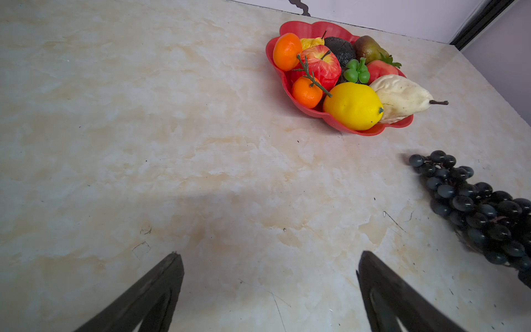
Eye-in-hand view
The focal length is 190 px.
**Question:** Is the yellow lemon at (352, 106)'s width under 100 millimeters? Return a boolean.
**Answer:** True

